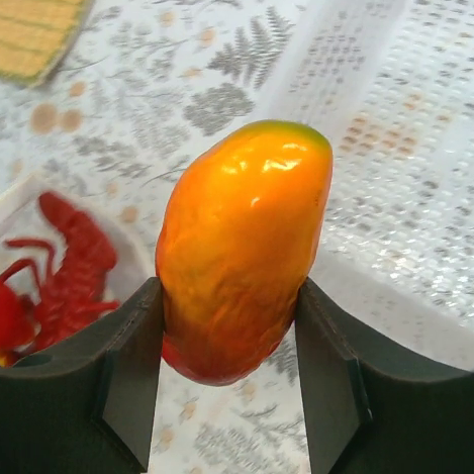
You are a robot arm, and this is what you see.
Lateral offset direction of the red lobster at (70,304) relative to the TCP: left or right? left
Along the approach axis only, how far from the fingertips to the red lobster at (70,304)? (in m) 0.073
